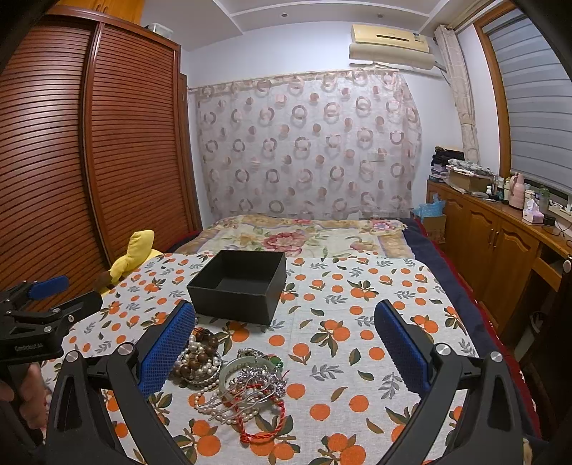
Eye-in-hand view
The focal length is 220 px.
Is the surface at (x=341, y=162) nearer than 500 cm to the camera or not? yes
Give the depth of the surface at (x=274, y=145) relative to the camera. 204 cm
What's the depth of the surface at (x=164, y=72) in this frame? 91 cm
Say whether the surface at (x=398, y=271) sits closer to the lens than the surface at (x=99, y=297) does. no
At what distance from the camera does the surface at (x=389, y=216) appear? 206 cm
What's the z-distance of the surface at (x=464, y=176) from the camera? 121 cm
how far apart the surface at (x=341, y=162) and the surface at (x=274, y=145) 68 cm
